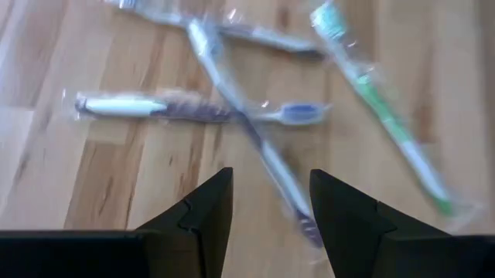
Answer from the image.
Wrist image vertical direction from the gripper axis for the green-and-white wrapped toothbrush at pixel [384, 108]: up
the green-and-white wrapped toothbrush at pixel [384, 108] along-axis offset from the fingertips (centimetres): 10.6
pre-approach end effector alignment for the purple-handled wrapped toothbrush at pixel [193, 110] (centimetres; use signs: + is right and up): [-5.5, +1.1]
remaining stroke from the fingertips to the purple-handled wrapped toothbrush at pixel [193, 110] (centimetres): 9.8
the green-and-white wrapped toothbrush at pixel [384, 108] sideways distance from gripper (centimetres; positive means right): +10.0
the blue-and-white wrapped toothbrush at pixel [259, 147] fingertip range (centimetres): 8.6
